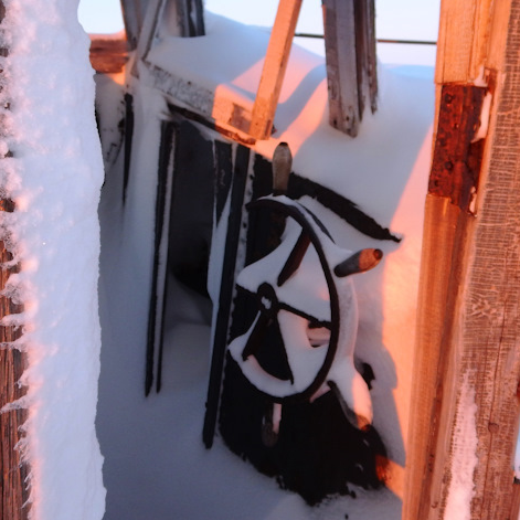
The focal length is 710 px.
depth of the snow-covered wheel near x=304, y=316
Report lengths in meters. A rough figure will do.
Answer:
Maybe 1.75 m.
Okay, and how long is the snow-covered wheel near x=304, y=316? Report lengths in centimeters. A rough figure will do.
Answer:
Around 50 cm long.
